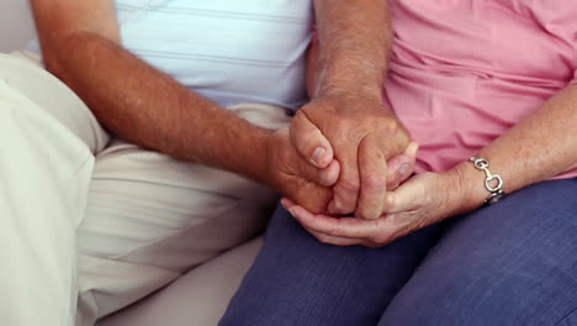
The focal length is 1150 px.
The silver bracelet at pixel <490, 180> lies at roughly 126.7 centimeters from the camera.
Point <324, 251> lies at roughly 129.6 centimeters from the camera.
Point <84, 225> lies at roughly 138.1 centimeters from the camera.
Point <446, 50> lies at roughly 136.2 centimeters from the camera.
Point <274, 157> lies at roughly 131.8 centimeters from the camera.
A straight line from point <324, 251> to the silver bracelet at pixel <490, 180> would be 20.0 centimeters long.
